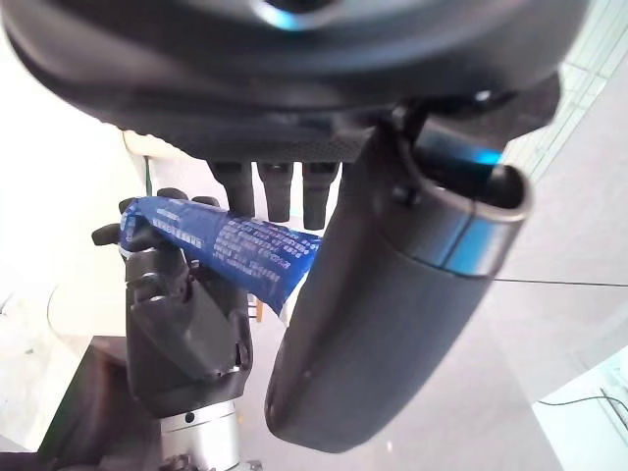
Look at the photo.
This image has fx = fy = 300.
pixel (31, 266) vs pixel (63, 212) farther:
Pixel (63, 212)
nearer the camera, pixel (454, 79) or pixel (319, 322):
Pixel (454, 79)
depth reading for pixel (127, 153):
57.7 cm
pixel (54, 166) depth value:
44.3 cm
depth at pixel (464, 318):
5.8 cm
